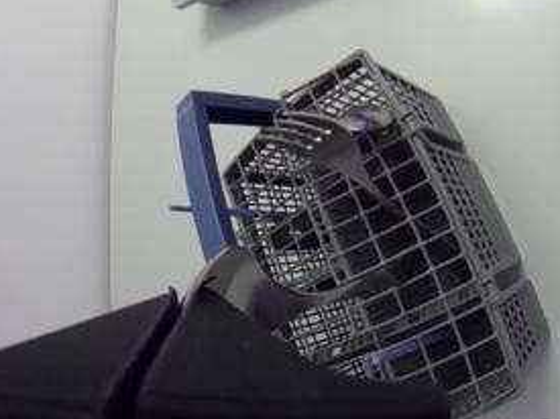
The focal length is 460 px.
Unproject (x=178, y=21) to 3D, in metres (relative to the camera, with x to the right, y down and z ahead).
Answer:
(-0.138, -0.266, 0.601)

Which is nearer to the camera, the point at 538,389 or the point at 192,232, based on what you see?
the point at 538,389

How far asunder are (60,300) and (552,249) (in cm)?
65.8

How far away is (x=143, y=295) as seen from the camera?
2.094ft

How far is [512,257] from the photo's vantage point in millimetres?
291

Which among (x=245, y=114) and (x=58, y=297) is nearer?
(x=245, y=114)

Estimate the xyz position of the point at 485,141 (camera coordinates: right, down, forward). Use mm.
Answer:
(161, -50, 331)

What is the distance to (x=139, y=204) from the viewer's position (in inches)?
25.71

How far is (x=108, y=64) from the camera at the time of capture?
739 mm

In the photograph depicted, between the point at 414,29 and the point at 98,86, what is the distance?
21.92 inches

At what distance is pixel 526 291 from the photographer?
0.921 ft

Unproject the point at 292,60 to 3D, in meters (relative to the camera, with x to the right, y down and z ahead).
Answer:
(0.016, -0.155, 0.463)

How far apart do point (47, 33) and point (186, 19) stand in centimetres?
26.2

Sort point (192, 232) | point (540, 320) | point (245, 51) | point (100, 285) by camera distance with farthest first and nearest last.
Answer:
point (100, 285), point (192, 232), point (245, 51), point (540, 320)

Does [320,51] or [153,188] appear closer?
[320,51]

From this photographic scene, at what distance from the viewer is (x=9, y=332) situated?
584 millimetres

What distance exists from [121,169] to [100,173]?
0.056 meters

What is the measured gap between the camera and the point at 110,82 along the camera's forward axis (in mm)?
739

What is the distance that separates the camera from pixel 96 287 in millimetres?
703

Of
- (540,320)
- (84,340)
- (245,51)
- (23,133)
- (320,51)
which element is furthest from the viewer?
(23,133)

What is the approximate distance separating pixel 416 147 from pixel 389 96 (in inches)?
1.38

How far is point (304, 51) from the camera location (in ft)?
1.483

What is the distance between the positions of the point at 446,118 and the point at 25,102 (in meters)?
0.604
